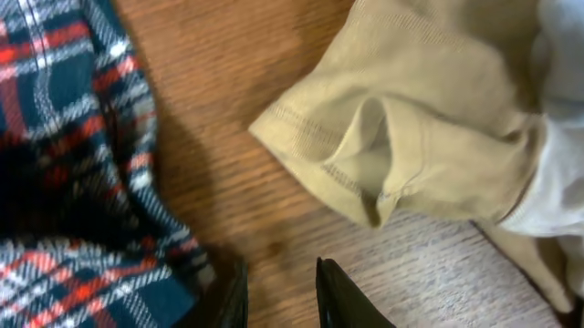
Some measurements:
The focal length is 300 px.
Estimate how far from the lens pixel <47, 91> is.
9.1 centimetres
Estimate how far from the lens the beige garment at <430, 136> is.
8.6 centimetres
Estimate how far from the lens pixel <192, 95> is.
10.8 centimetres
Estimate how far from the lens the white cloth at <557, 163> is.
9.4 centimetres
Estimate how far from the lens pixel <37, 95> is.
9.2 centimetres
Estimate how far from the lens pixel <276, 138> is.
10.0 centimetres
